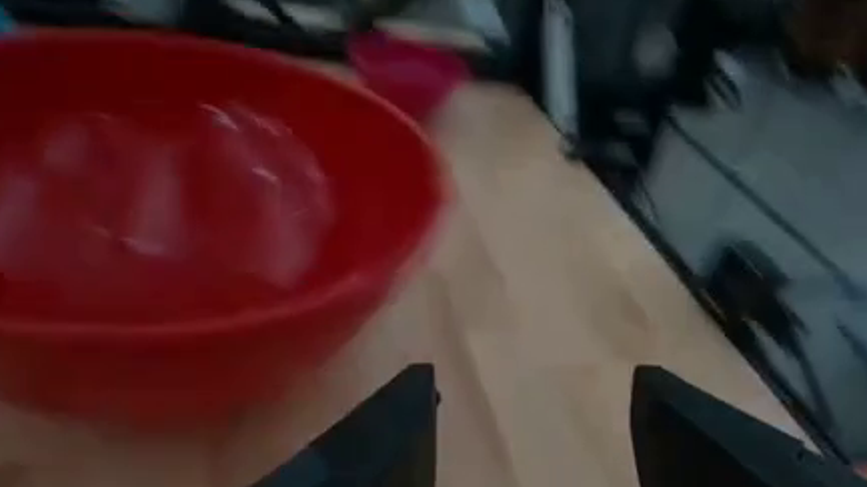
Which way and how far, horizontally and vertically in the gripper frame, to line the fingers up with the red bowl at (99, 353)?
left: 13.3 cm, then down: 3.3 cm
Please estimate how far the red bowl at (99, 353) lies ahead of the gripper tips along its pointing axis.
8.6 cm
